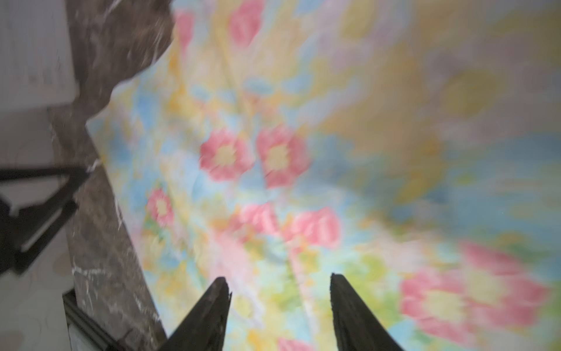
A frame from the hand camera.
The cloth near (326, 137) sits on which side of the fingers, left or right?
With the gripper as reference, the cloth near (326, 137) sits to the right.
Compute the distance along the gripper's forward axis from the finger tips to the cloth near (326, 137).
Projected onto the approach axis, the distance from the fingertips to the cloth near (326, 137) comes to 7.4 cm.
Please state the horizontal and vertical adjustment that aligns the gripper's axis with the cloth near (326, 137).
The alignment correction needed for the cloth near (326, 137) in the gripper's frame is 3.3 cm to the right and 4.8 cm up.
